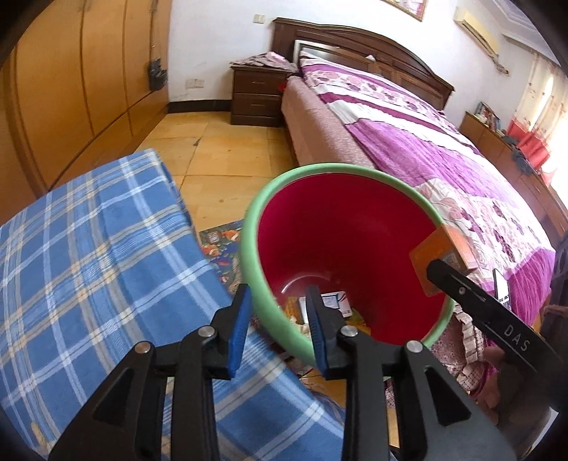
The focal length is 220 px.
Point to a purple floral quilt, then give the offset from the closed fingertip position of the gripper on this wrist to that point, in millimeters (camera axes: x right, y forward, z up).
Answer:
(444,148), offset (827, 685, 472)

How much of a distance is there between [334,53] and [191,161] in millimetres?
1489

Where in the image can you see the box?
(436, 251)

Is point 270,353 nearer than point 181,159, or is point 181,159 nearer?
point 270,353

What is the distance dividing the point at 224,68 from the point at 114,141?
3.866 feet

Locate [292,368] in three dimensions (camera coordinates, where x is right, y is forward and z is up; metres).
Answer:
(0.009, 0.149, -0.106)

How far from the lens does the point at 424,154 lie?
23.10 inches

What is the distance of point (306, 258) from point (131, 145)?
4.702 feet

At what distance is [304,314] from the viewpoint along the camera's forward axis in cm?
32.9

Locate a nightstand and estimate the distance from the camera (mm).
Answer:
(257,95), 1427 mm

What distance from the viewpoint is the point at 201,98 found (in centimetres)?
165.1

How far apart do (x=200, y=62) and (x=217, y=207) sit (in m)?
1.48

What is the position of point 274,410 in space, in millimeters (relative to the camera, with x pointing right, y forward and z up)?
(-5, 117, -123)

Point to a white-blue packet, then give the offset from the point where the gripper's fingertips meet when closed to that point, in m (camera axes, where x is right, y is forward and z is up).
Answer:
[335,301], offset (0.092, 0.222, -0.080)

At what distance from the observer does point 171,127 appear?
4.942ft

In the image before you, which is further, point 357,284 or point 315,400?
point 357,284

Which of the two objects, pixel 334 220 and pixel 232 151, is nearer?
pixel 334 220

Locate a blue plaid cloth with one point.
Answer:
(89, 255)

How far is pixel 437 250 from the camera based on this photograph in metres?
0.14

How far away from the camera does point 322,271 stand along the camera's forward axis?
41.4cm

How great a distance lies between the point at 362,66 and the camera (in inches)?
55.74

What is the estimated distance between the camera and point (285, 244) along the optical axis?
0.33 meters
